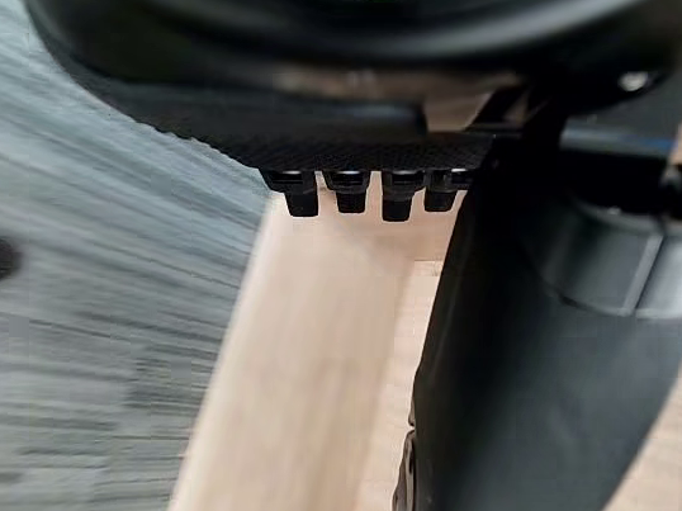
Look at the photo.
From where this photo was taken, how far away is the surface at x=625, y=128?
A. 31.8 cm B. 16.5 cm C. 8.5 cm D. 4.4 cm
D
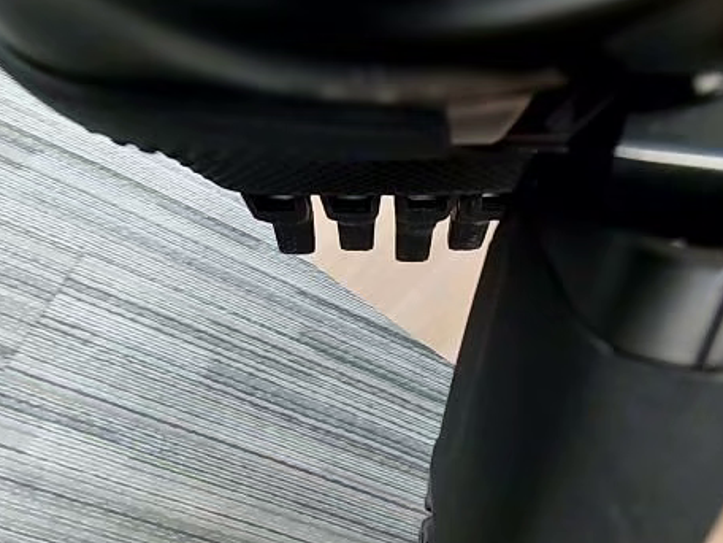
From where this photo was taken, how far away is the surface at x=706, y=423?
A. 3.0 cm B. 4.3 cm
B
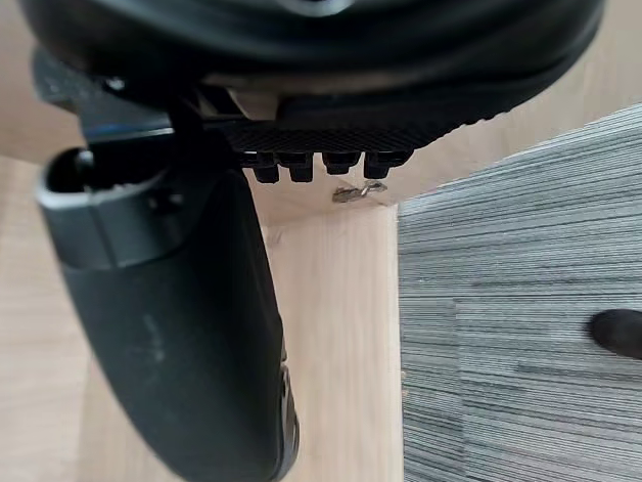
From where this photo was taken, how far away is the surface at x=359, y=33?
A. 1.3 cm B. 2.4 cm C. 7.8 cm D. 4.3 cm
D
